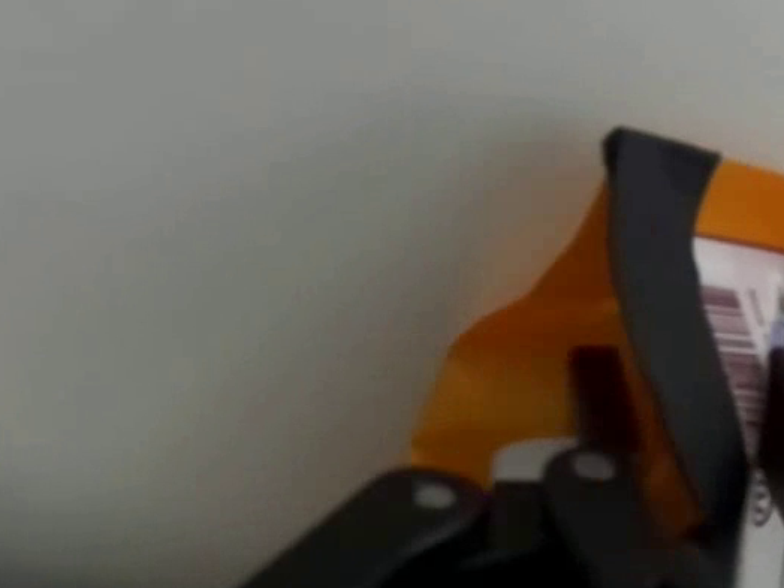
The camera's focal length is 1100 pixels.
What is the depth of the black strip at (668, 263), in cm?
16.0
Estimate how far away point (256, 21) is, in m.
0.152
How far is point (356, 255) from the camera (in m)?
0.175
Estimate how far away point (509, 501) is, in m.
0.128
